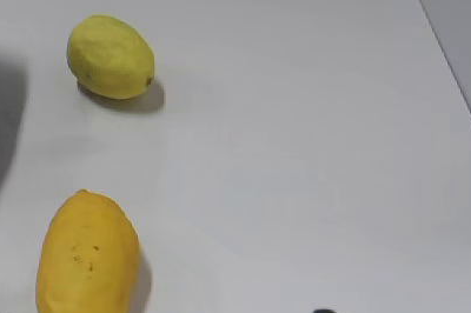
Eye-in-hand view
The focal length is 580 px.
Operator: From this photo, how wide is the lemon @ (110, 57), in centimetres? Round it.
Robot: 7 cm.
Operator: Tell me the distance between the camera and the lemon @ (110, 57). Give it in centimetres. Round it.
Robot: 47 cm.
